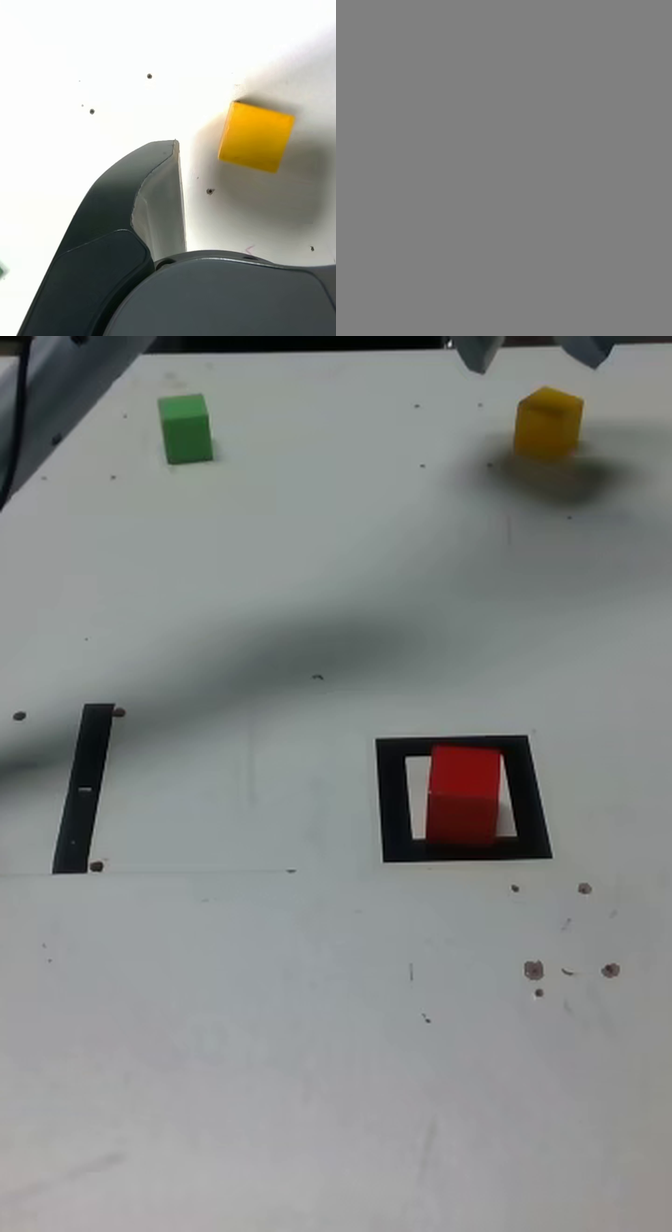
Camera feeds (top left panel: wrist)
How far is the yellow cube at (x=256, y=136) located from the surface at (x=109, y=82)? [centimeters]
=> 13
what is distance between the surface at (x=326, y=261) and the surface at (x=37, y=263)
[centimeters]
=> 28
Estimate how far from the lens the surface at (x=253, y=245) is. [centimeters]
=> 24
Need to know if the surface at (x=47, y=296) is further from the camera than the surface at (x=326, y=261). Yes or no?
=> No.
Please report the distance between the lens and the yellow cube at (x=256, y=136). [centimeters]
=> 18
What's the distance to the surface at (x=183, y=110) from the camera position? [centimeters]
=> 22
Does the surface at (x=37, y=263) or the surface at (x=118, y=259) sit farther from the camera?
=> surface at (x=37, y=263)
